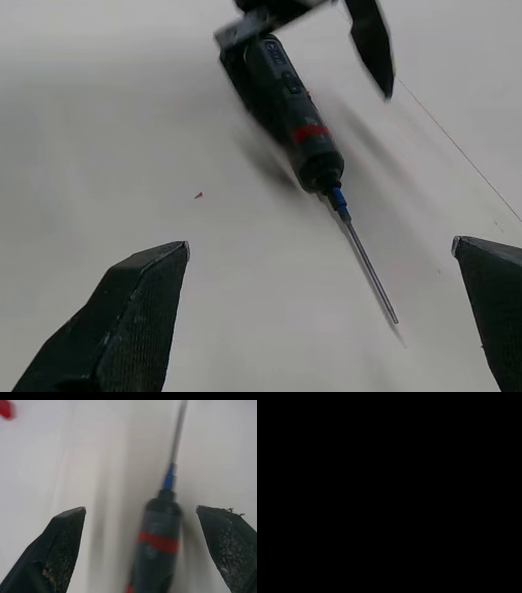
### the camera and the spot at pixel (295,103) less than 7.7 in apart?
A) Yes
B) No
B

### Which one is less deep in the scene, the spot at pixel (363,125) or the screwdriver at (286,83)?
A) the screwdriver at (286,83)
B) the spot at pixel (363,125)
A

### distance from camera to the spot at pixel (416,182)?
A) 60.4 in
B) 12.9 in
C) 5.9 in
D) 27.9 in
B

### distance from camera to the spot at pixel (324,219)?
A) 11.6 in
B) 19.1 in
A

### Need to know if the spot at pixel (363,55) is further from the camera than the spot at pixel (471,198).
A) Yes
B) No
B

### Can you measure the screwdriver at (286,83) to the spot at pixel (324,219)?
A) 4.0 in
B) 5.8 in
A

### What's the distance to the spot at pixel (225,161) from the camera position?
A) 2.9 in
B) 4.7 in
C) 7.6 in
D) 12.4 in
D

